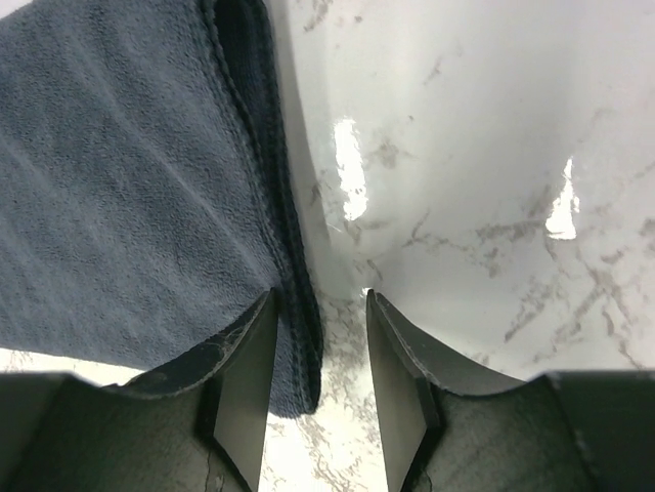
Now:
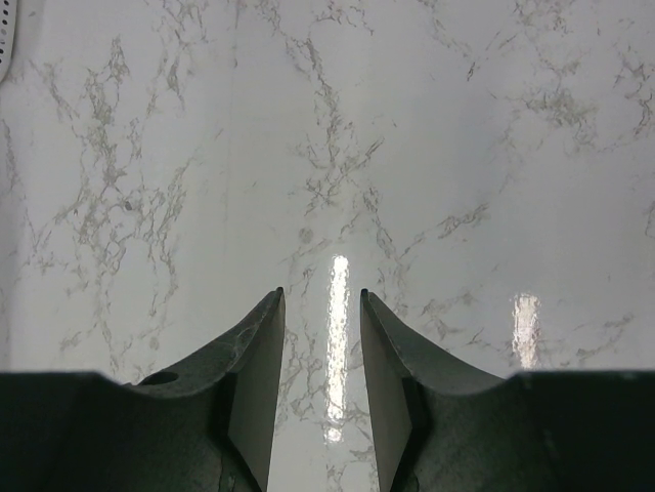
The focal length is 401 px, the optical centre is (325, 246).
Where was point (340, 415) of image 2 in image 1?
hidden
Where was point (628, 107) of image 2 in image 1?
out of view
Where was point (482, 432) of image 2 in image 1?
on the gripper
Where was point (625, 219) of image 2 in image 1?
out of view
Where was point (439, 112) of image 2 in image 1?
out of view
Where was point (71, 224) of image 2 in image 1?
out of view
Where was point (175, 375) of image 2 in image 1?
on the gripper
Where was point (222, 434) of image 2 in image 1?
on the gripper
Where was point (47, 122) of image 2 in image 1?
out of view
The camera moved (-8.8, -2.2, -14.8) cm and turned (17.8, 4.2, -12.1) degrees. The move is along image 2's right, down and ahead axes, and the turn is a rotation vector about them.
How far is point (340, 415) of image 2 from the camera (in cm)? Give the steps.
Same point in image 1: hidden, so can't triangulate
Estimated depth: about 31.8 cm
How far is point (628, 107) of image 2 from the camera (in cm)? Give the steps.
Same point in image 1: out of view, so can't triangulate
Estimated depth: about 24.8 cm
